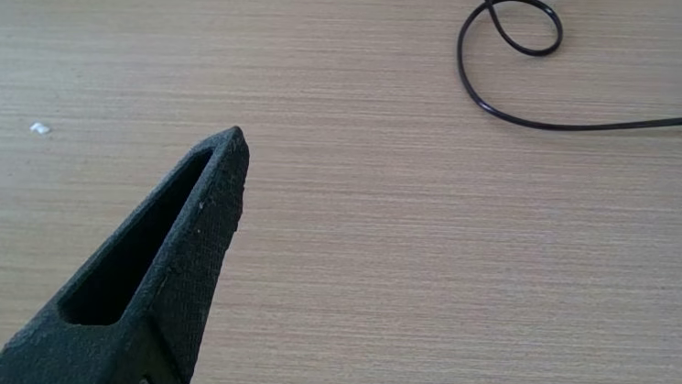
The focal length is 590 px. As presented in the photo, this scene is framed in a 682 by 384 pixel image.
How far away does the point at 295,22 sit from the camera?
0.414 metres

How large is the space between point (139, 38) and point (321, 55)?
127 millimetres

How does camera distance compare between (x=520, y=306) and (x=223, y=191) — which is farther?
(x=520, y=306)

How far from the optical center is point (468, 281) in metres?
0.290

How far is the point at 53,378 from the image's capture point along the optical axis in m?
0.072

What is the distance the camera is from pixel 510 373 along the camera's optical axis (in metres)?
0.263

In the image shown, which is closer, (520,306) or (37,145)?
(520,306)

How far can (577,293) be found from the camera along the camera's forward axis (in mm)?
279

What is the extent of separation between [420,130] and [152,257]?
0.877 feet

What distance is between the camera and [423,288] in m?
0.291

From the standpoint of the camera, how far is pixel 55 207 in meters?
0.346

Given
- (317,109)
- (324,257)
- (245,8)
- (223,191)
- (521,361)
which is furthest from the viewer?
(245,8)

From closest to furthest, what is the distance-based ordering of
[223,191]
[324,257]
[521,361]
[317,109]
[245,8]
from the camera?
[223,191] → [521,361] → [324,257] → [317,109] → [245,8]

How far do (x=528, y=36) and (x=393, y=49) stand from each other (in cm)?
9.2

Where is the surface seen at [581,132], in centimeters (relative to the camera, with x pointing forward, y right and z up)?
(33.3, 14.3, 3.5)

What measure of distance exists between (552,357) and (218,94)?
0.820ft

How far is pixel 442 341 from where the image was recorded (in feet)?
0.903

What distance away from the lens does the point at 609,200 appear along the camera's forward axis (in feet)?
1.003

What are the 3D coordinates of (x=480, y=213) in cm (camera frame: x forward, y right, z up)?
(31.1, 7.5, -1.2)

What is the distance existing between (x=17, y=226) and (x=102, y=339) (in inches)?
11.80

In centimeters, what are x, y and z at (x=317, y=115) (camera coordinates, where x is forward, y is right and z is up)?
(36.2, -1.3, 4.7)

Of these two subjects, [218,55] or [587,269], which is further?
[218,55]

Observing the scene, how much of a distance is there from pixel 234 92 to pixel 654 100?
0.861ft
